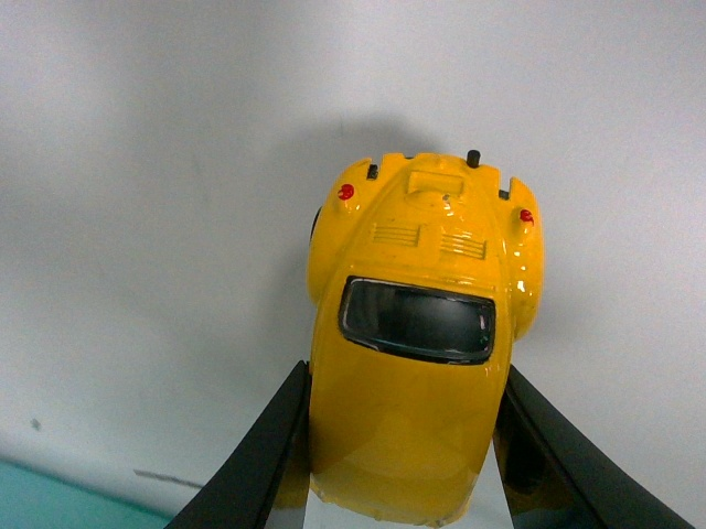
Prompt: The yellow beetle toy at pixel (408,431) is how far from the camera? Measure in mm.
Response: 76 mm

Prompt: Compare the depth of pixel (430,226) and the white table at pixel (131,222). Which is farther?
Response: the white table at pixel (131,222)

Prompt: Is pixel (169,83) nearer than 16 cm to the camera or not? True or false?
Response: true

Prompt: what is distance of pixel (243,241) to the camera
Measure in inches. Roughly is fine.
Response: 5 in

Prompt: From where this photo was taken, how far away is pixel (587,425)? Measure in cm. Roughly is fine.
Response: 14 cm

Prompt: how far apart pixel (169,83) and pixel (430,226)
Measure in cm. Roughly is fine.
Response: 9 cm

